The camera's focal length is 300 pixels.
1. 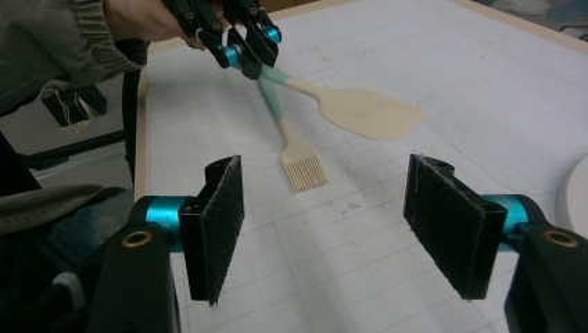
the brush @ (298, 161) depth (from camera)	268 mm
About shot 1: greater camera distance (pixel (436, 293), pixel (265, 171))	Pixel (265, 171)
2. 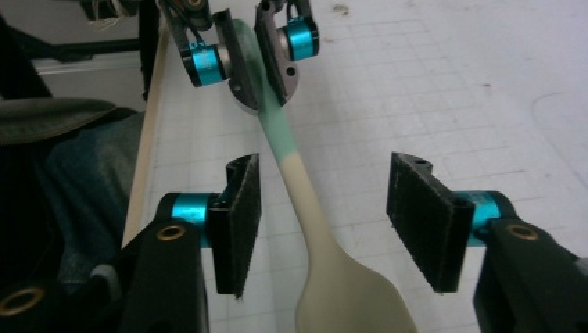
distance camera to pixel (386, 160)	201 mm
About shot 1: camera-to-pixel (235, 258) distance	218 mm
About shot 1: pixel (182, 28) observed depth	248 mm
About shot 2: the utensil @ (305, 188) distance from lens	114 mm
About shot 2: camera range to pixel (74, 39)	1388 mm
